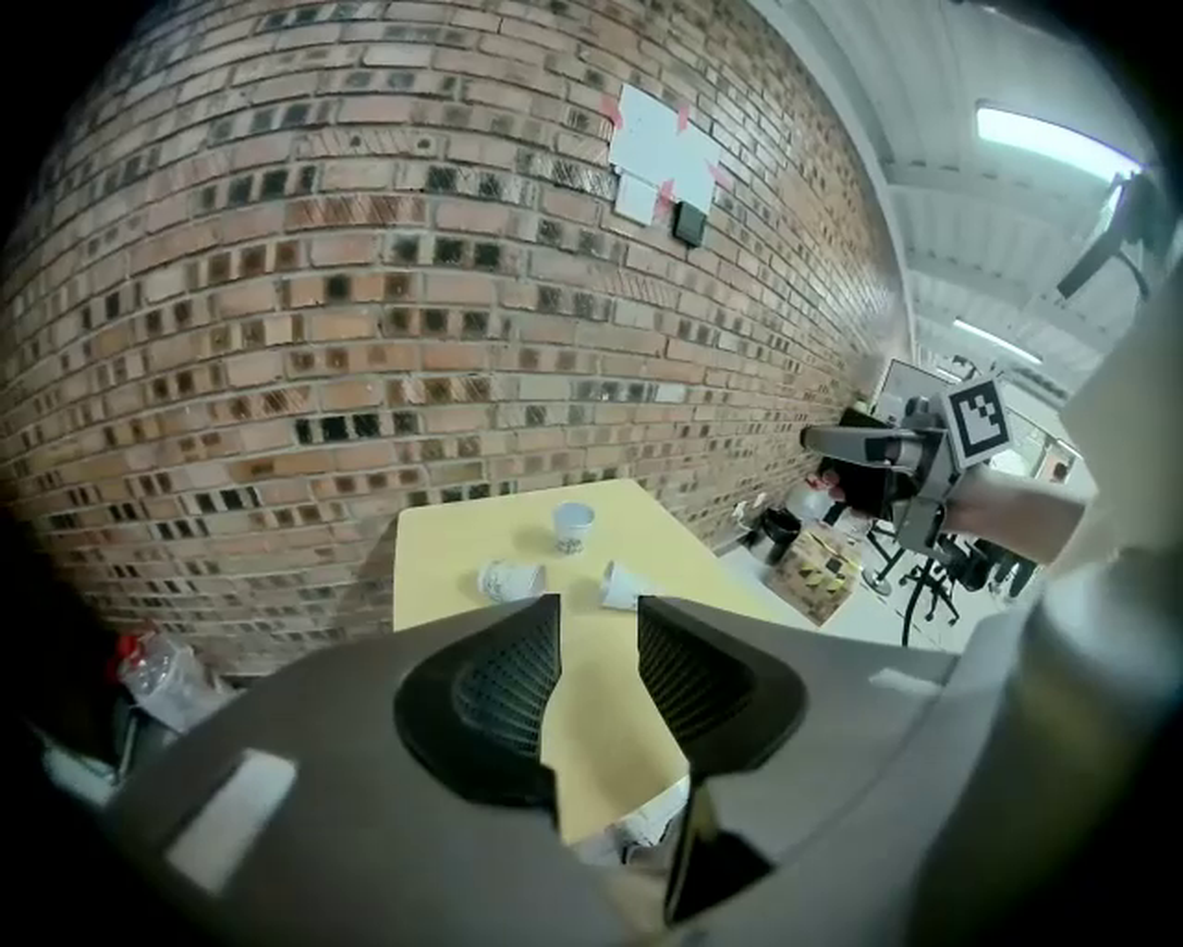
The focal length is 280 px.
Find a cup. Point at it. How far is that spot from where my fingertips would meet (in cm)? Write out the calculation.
Where the fingertips would meet: pixel (614, 591), depth ≈ 11.0 cm
Cup: pixel (573, 533), depth ≈ 47.2 cm
Ahead = object depth − fingertip depth = 47.2 − 11.0 = 36.2 cm
Right of the fingertips ≈ -4.5 cm
Down from the fingertips ≈ 6.8 cm
Total distance = √(ahead² + right² + down²) = √(36.2² + (-4.5)² + 6.8²) = 37.1 cm
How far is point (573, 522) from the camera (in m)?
0.523
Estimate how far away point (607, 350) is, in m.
0.596
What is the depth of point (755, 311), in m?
0.766
